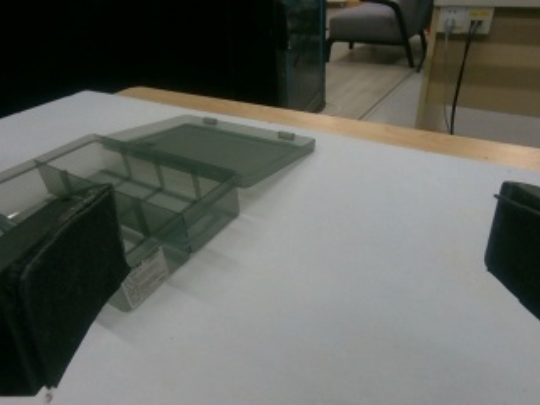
**Question:** is the camera less than 66 centimetres away from the spot at (355, 198)
Write 1 for yes and 0 for no.
**Answer:** 1

**Question:** 33 centimetres — is the spot at (176, 226) closer than that to the camera? Write 1 for yes and 0 for no.
**Answer:** 1

**Question:** between the spot at (63, 331) and the spot at (297, 144) which is further from camera
**Answer:** The spot at (297, 144)

**Question:** Tell me if the spot at (517, 32) is beyond 60 centimetres from the camera. Write 1 for yes and 0 for no.
**Answer:** 1

**Question:** Calculate the distance from the spot at (63, 331) to the spot at (301, 360). Report lengths in centimeters.
**Answer:** 16.0 centimetres

